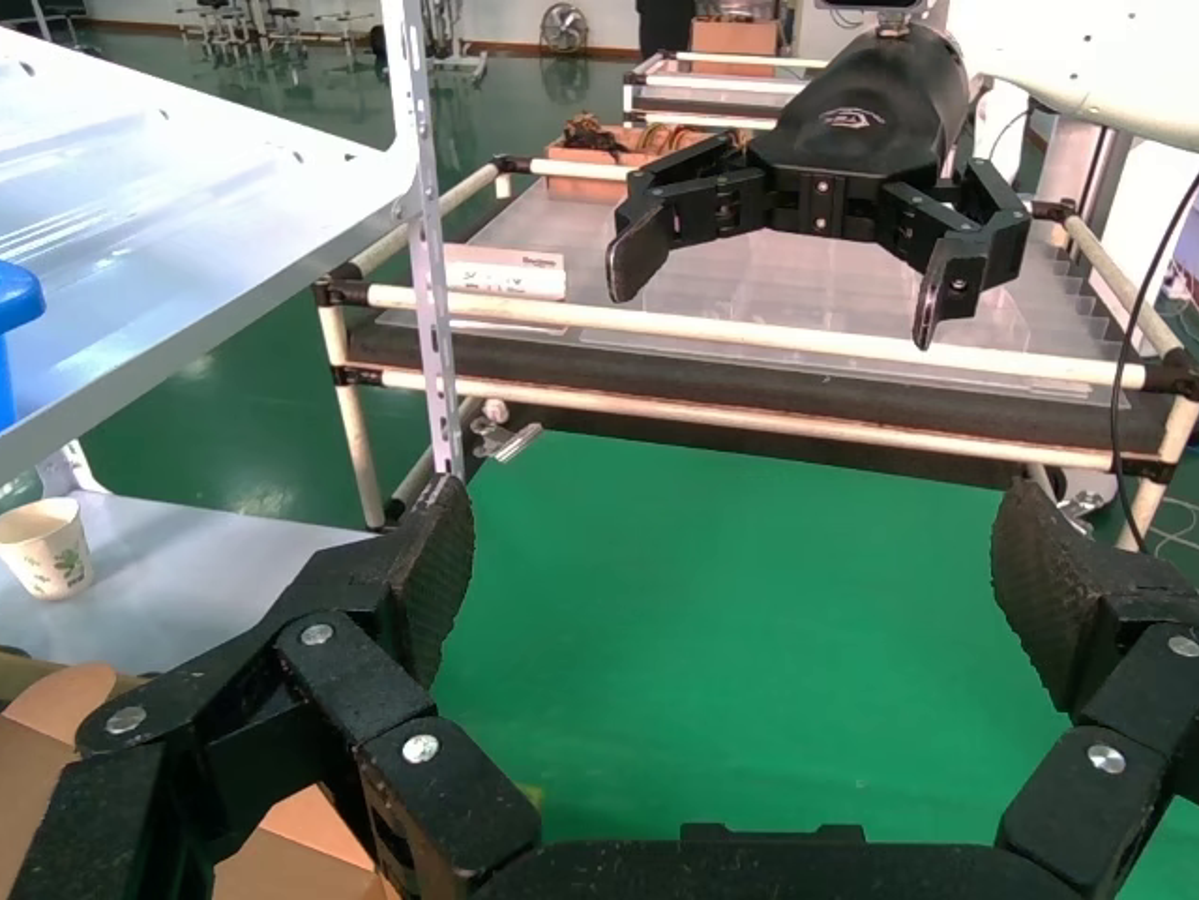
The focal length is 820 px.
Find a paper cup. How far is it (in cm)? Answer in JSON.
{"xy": [38, 533], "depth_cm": 72.9}
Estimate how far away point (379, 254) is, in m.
1.061
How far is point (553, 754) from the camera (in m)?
0.528
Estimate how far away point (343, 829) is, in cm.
40.9
